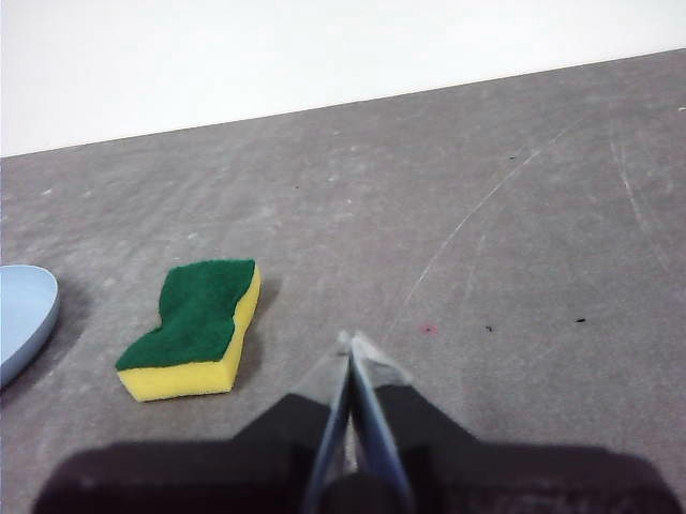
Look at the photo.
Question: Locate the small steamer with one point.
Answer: not visible

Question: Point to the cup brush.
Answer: no cup brush in this image

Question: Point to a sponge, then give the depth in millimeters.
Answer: (195, 327), 299 mm

